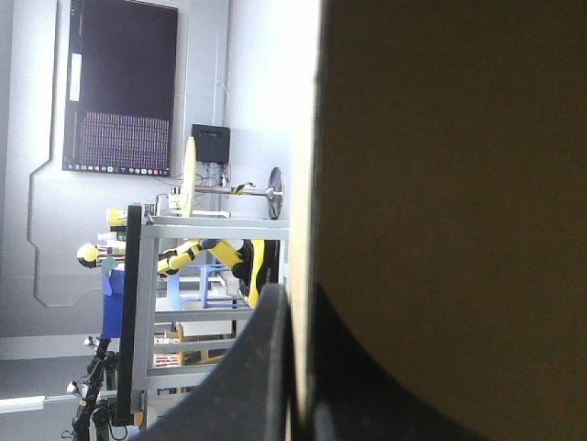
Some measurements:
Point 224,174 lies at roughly 16.7 ft from the camera.
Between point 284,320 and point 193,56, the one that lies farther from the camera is point 193,56.
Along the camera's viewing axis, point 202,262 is 14.5 ft out.
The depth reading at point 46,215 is 15.3 ft.
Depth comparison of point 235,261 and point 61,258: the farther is point 61,258.
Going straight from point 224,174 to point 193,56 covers 4.4 ft.
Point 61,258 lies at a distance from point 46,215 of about 1.5 ft.
